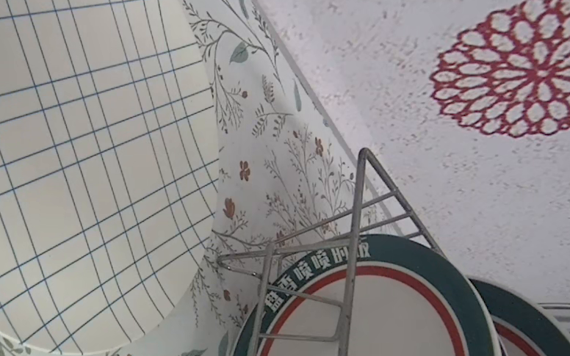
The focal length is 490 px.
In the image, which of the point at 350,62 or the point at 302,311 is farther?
the point at 350,62

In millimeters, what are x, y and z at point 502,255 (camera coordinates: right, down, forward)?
(279, 109, 843)

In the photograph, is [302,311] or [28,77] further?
[302,311]

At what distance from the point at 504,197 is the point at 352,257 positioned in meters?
0.490

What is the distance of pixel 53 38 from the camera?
26.7cm

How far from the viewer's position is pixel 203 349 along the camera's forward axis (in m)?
0.352

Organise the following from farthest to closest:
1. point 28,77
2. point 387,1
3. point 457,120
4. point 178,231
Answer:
1. point 457,120
2. point 387,1
3. point 178,231
4. point 28,77

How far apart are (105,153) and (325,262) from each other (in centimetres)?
16.9

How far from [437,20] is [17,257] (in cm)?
45.2

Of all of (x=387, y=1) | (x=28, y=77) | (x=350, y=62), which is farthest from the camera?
(x=350, y=62)

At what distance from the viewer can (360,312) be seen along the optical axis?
33.9 centimetres

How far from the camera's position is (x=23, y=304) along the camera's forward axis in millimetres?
217

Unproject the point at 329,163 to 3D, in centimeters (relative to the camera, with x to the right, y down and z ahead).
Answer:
(3.9, -1.3, 58.1)

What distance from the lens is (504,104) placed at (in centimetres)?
62.9

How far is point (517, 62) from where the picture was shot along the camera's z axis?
58.7 centimetres

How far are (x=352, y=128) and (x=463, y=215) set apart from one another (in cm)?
21.3

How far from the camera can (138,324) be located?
282 mm

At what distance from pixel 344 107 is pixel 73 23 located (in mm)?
405

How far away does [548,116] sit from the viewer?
636 millimetres

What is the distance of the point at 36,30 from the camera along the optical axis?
0.257 meters

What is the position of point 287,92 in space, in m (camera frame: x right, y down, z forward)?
(-0.004, -0.076, 0.519)

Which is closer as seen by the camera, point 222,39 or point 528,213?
point 222,39

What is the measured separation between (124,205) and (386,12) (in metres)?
0.349
